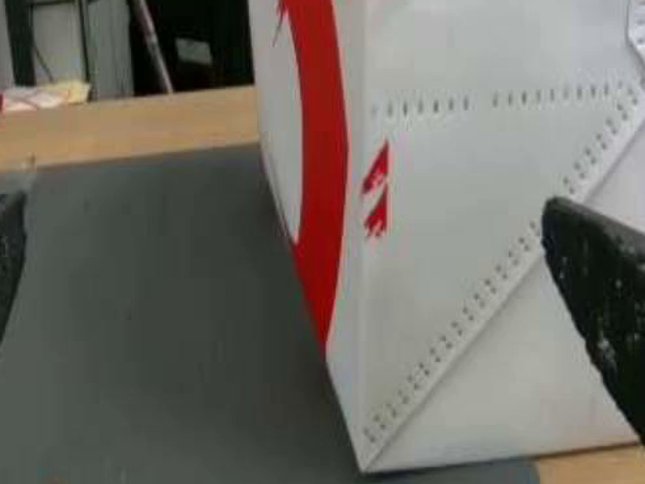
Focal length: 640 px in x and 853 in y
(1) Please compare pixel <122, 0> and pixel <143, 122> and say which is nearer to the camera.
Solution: pixel <143, 122>
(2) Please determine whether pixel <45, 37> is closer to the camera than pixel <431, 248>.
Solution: no
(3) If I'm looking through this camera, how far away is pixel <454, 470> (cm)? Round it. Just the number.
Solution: 24
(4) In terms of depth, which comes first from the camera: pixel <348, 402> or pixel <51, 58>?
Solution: pixel <348, 402>
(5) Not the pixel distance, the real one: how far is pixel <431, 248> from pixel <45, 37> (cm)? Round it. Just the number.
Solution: 183
